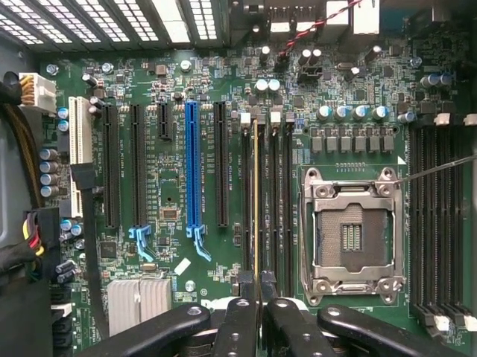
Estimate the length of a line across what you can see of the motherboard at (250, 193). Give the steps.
Real size ~ 31.5 cm
Endpoints: (45, 195), (470, 192)
Size in the image = sqrt((470 - 45)**2 + (195 - 192)**2) = 425 px
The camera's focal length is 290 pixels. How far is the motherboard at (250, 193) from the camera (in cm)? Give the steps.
Distance = focal length * real size / size in the image = 290 * 31.5 / 425 = 21.5 cm
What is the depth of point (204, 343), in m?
0.096
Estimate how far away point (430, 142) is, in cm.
21.2
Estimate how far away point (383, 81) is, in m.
0.215
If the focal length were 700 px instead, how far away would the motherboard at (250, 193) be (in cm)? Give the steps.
Distance = focal length * real size / size in the image = 700 * 31.5 / 425 = 51.9 cm
